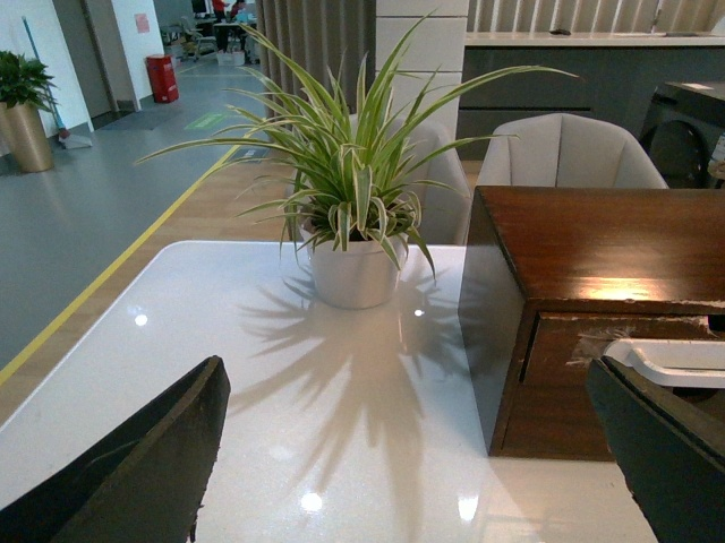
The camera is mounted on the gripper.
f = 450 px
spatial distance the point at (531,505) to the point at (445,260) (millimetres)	476
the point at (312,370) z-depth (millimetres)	593
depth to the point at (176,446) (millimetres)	78
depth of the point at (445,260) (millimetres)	836
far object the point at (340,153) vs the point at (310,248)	point at (310,248)
